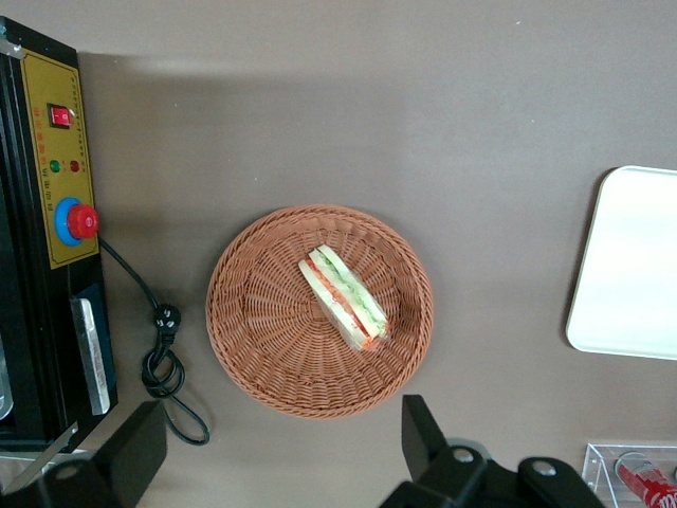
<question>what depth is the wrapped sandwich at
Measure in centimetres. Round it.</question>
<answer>The distance between the lens and the wrapped sandwich is 49 cm.</answer>
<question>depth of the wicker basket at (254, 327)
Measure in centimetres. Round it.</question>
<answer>From the viewpoint of this photo, the wicker basket at (254, 327) is 58 cm away.</answer>
